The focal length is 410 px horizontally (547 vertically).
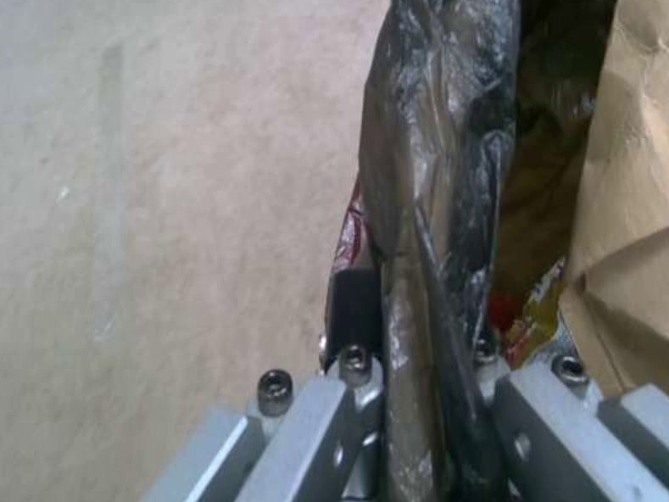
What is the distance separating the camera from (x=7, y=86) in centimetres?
81.0

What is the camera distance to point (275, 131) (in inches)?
26.25

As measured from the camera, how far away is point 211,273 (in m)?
0.570

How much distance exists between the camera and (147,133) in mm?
701

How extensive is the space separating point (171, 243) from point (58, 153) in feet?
0.915

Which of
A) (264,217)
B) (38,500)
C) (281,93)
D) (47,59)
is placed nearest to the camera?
(38,500)

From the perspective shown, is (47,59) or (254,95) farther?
(47,59)

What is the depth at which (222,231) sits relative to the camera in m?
0.596

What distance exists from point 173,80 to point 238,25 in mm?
148

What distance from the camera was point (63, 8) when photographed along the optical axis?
2.989ft

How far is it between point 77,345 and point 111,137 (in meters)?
0.290

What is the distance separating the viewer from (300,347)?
1.682 ft

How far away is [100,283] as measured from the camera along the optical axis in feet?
1.906

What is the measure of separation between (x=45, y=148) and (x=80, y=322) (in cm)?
29.9

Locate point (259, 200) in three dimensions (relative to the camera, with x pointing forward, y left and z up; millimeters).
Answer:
(612, 109, 56)

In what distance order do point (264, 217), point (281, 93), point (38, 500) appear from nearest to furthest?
point (38, 500), point (264, 217), point (281, 93)

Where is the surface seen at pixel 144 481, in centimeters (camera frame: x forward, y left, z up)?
(45.6, 20.5, -18.7)

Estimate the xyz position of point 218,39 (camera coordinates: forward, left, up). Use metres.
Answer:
(0.782, 0.218, 0.300)

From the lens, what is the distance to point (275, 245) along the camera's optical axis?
57.6 centimetres

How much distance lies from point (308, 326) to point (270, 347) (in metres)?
0.049

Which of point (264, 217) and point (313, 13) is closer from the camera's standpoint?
point (264, 217)

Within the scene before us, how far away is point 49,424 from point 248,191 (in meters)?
0.326

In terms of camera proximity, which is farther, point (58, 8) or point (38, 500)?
point (58, 8)
